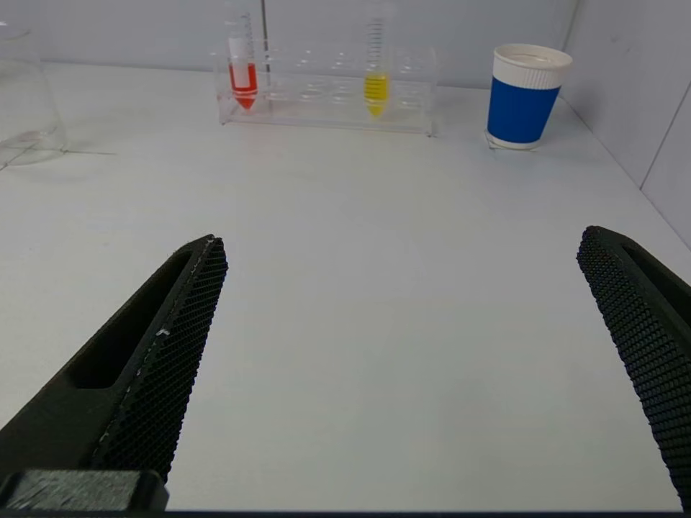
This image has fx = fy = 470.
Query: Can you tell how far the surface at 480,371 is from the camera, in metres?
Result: 0.27 metres.
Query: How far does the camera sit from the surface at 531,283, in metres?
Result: 0.33 metres.
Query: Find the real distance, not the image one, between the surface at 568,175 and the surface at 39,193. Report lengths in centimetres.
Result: 48 centimetres.
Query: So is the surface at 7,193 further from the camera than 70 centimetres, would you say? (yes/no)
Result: No.
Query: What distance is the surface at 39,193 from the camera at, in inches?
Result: 16 inches.
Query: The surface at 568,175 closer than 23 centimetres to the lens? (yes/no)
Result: No.
